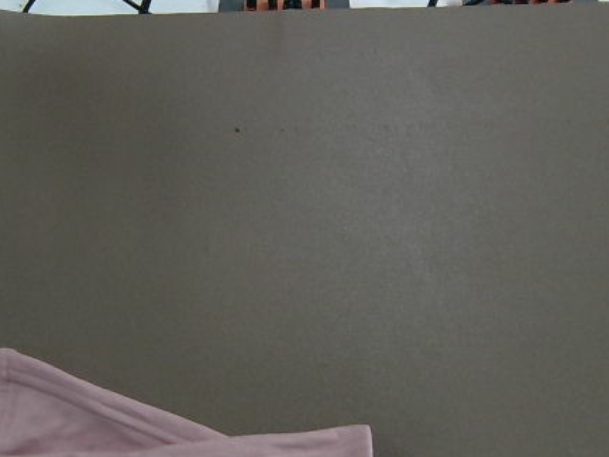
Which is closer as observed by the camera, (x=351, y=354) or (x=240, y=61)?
(x=351, y=354)

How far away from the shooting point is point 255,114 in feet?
1.107

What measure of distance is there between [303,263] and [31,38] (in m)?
0.198

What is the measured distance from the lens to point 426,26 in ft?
1.201

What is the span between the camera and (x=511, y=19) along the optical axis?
37.0 centimetres

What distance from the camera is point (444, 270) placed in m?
0.303

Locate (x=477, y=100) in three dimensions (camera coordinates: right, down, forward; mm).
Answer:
(89, -66, 345)

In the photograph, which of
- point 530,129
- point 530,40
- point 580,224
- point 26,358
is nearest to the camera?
point 26,358

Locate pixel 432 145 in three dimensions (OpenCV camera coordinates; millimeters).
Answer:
(64, -41, 333)

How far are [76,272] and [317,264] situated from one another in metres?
0.112

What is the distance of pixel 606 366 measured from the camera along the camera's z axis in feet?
0.939

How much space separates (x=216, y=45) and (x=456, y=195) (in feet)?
0.496

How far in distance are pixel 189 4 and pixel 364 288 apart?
12.17 inches

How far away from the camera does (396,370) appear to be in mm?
282

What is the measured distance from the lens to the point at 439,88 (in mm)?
348

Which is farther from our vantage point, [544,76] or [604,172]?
[544,76]

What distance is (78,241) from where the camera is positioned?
302 millimetres

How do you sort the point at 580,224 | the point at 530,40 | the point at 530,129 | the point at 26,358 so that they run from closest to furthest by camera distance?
the point at 26,358
the point at 580,224
the point at 530,129
the point at 530,40

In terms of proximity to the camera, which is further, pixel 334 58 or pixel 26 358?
pixel 334 58

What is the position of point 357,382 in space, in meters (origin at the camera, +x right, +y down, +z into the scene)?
(0.023, 0.066, 0.279)

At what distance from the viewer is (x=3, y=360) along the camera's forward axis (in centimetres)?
27.7

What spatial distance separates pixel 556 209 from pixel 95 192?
0.729 feet

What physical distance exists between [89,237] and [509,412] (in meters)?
0.203
